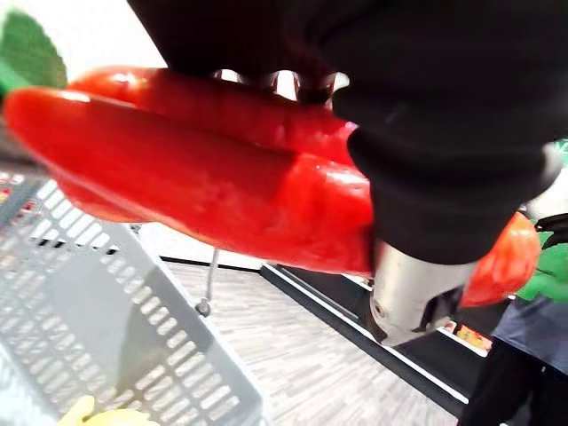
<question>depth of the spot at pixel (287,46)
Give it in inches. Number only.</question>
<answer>3.0</answer>
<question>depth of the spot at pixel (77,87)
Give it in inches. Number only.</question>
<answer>3.7</answer>
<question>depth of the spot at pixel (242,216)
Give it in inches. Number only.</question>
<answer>3.3</answer>
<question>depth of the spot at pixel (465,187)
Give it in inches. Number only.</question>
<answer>2.4</answer>
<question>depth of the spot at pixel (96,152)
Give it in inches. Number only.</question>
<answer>3.0</answer>
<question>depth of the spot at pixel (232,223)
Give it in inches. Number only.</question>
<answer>3.3</answer>
